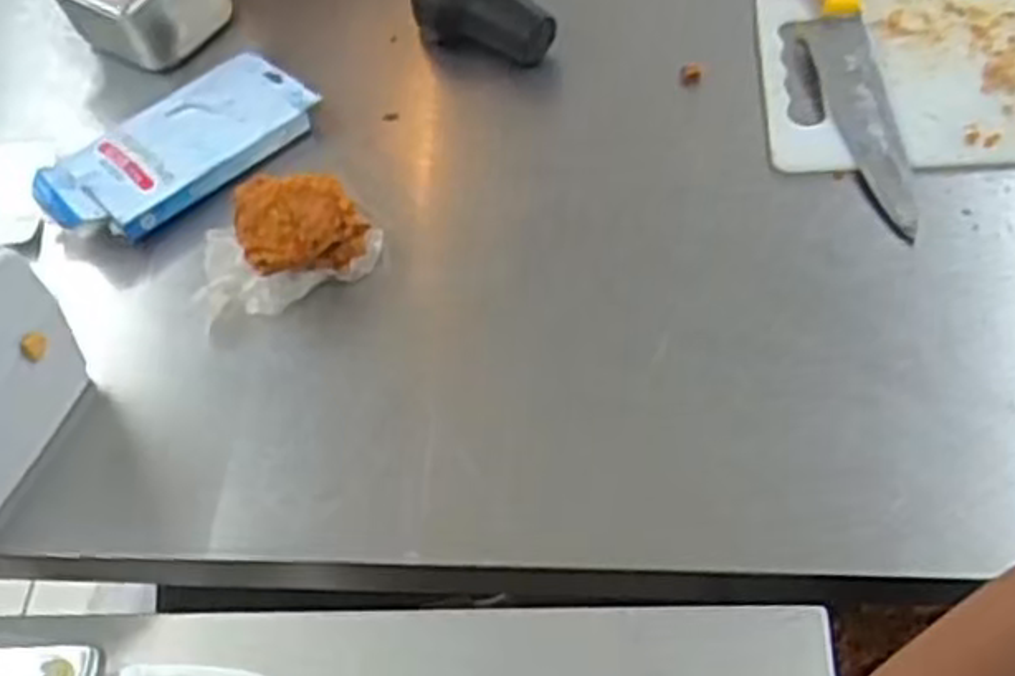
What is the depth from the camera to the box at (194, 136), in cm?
91.6
